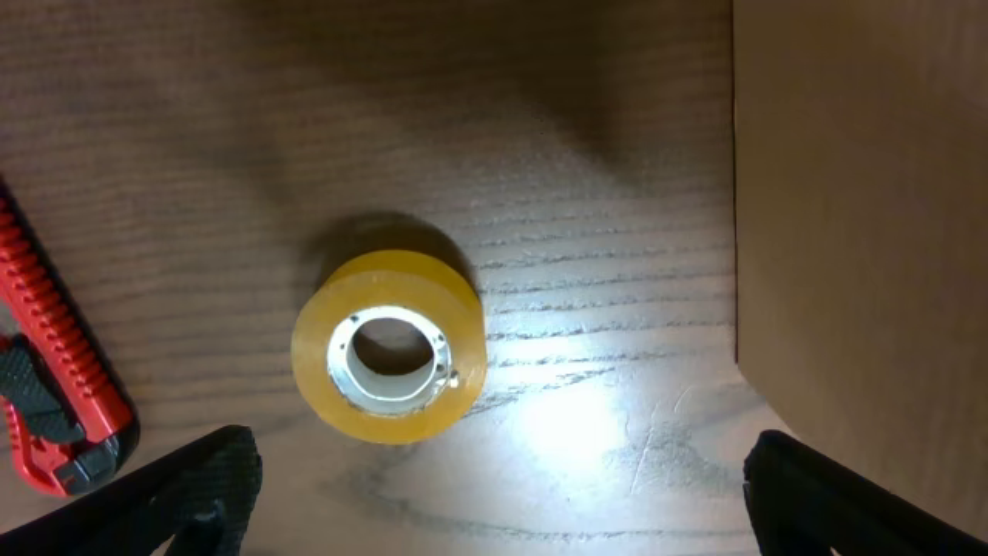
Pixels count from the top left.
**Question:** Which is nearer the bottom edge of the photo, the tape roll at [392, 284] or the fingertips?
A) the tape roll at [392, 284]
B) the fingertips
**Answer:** B) the fingertips

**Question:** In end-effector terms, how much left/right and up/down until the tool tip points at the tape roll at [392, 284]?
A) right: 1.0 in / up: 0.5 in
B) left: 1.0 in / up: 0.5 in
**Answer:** B) left: 1.0 in / up: 0.5 in

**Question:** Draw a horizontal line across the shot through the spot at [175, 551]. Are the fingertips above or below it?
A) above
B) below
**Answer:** A) above

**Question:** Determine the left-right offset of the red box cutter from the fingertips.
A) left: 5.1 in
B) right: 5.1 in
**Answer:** A) left: 5.1 in

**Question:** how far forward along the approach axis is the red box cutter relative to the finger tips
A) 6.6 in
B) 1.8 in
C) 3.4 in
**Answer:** B) 1.8 in

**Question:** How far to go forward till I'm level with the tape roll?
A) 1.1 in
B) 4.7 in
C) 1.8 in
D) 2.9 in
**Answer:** C) 1.8 in

